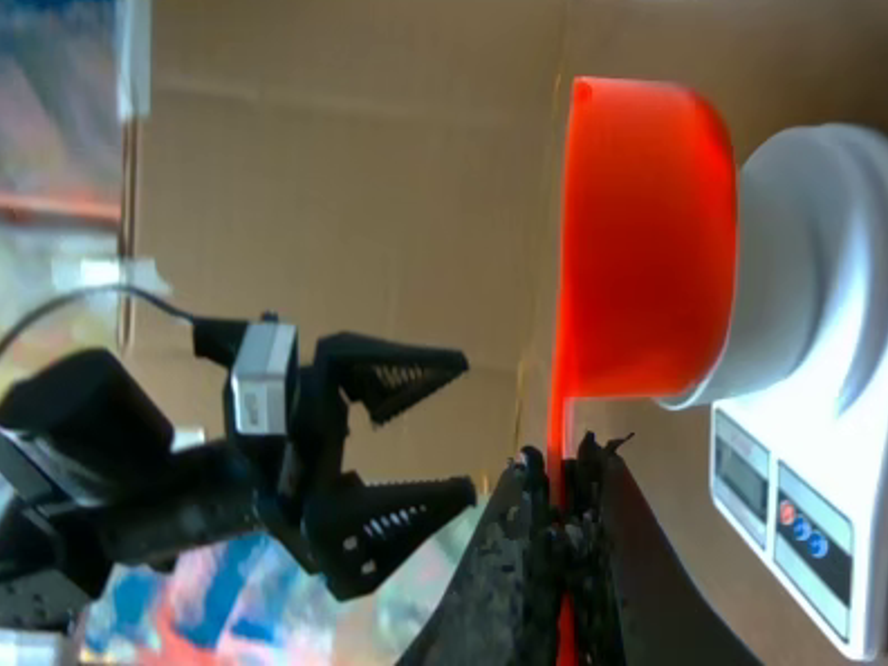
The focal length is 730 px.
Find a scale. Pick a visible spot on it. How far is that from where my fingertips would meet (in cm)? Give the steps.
Where the fingertips would meet: pixel (543, 526), depth ≈ 9.5 cm
Scale: pixel (812, 386), depth ≈ 30.5 cm
Forward = object depth - fingertip depth = 30.5 - 9.5 = 21.0 cm
Right of the fingertips ≈ 11.3 cm
Down from the fingertips ≈ 1.9 cm
Total distance = sqrt(forward^2 + right^2 + down^2) = sqrt(21.0^2 + 11.3^2 + 1.9^2) = 23.9 cm
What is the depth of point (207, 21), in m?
1.022
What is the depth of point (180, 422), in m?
1.111
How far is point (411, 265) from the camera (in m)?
1.114
